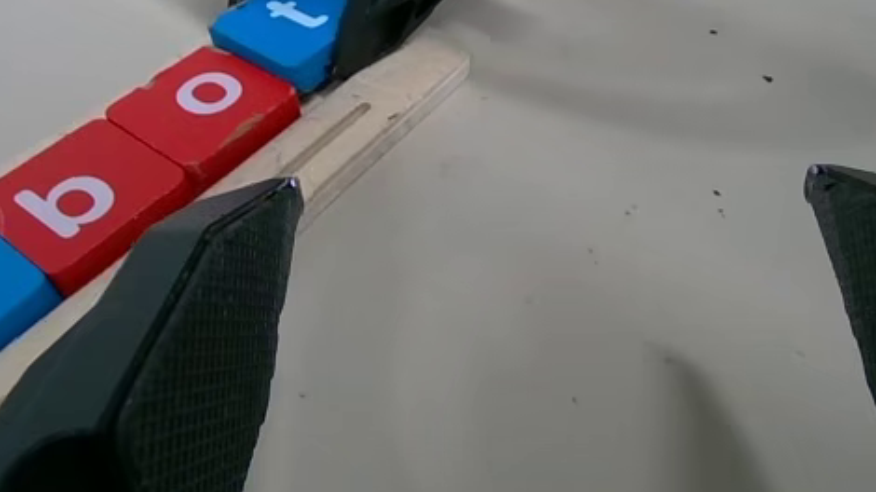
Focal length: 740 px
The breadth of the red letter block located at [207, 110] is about 3.0cm.
